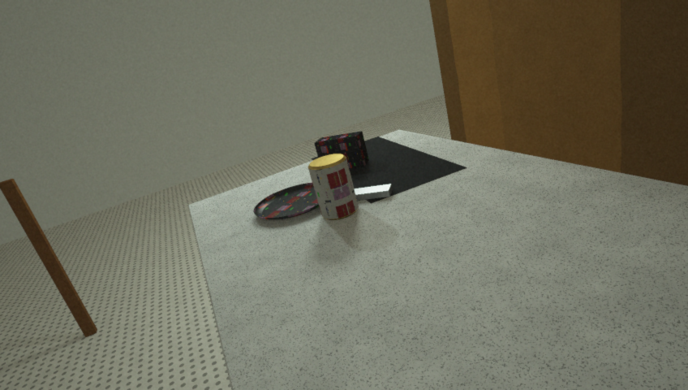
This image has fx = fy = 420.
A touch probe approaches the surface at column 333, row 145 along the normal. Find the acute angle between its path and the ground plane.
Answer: 0 degrees
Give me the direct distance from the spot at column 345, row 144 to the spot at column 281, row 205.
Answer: 23.5cm
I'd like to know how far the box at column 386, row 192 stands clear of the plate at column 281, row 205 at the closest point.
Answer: 3.6cm
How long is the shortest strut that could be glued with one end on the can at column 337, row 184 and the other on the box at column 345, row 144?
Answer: 22.4cm
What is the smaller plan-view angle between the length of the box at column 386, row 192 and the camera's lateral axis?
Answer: 15 degrees
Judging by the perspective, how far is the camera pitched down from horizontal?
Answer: 20 degrees
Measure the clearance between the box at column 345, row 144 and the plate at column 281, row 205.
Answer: 11.1cm
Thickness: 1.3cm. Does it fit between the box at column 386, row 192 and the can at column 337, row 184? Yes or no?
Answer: no
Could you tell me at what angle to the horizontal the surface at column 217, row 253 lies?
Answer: 0 degrees
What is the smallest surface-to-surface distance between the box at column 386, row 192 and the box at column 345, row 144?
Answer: 18.2cm
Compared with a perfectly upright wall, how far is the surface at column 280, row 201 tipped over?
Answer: 89 degrees
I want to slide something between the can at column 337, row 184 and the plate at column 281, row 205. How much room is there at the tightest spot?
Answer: 1.5cm
